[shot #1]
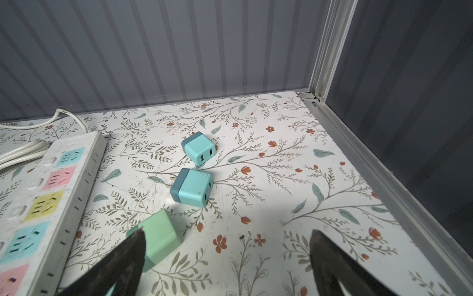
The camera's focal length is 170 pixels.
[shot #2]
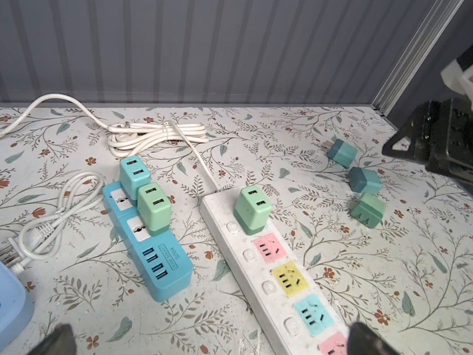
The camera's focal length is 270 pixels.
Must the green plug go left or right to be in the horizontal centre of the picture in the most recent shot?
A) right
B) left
A
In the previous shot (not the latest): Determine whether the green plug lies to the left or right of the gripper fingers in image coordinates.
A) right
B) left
B
